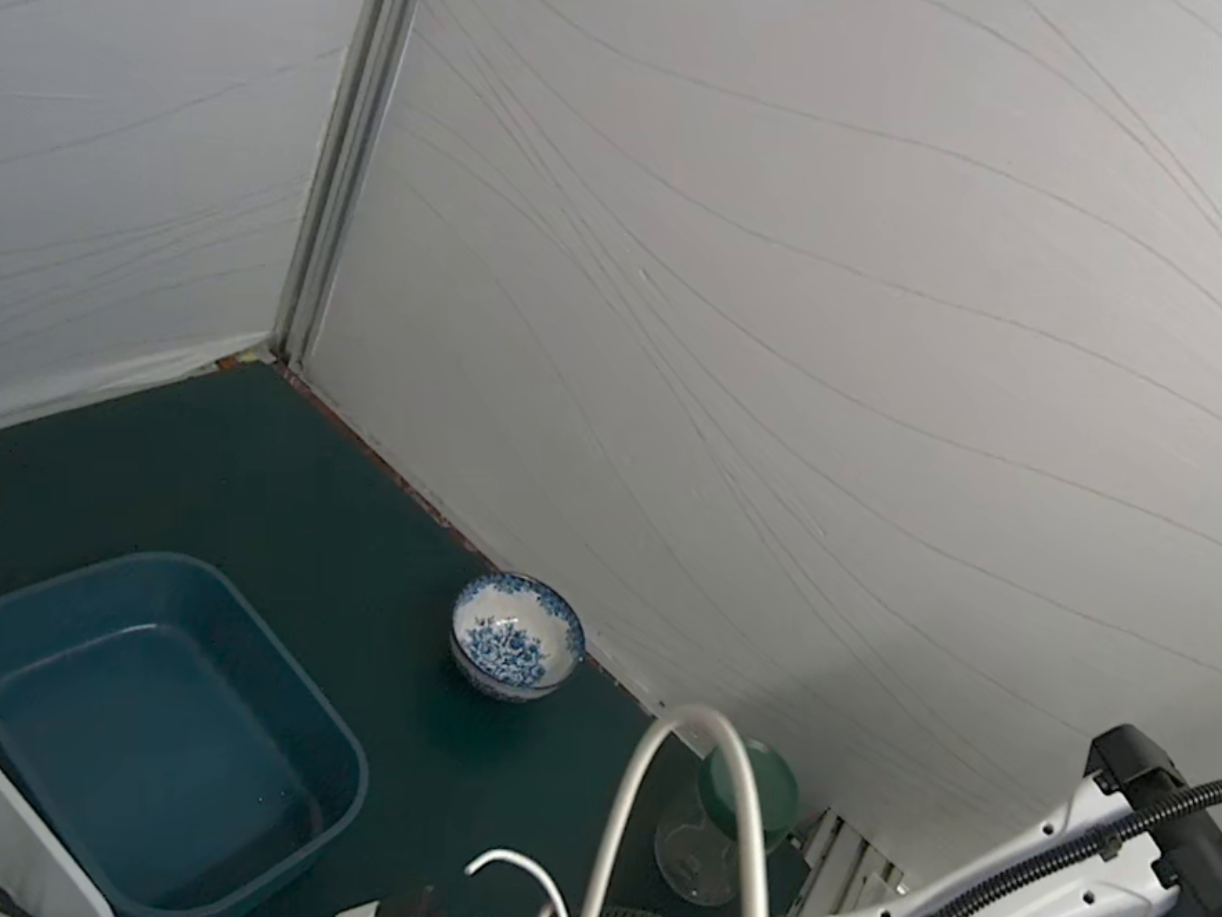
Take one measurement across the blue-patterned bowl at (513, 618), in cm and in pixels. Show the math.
Real size ≈ 11.2 cm
Edge pixels: (452, 636), (584, 636)
Size in pixels = 584 − 452 = 132 px
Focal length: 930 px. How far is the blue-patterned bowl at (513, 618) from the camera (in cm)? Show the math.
Depth = focal length × real size / size in pixels = 930 × 11.2 / 132 = 78.9 cm
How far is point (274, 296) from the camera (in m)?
0.960
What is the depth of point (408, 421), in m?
0.984
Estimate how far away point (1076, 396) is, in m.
0.684
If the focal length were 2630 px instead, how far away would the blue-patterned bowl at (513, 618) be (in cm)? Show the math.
Depth = focal length × real size / size in pixels = 2630 × 11.2 / 132 = 223.2 cm
